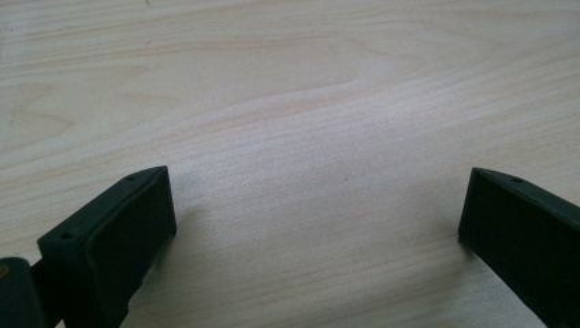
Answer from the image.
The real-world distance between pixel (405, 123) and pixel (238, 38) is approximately 3.3 inches.
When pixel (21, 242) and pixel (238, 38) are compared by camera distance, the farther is pixel (238, 38).
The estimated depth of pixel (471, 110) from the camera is 4.7 inches.
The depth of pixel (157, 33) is 5.5 inches.
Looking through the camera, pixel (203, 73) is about 5.1 inches away.
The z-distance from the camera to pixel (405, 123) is 4.6 inches.
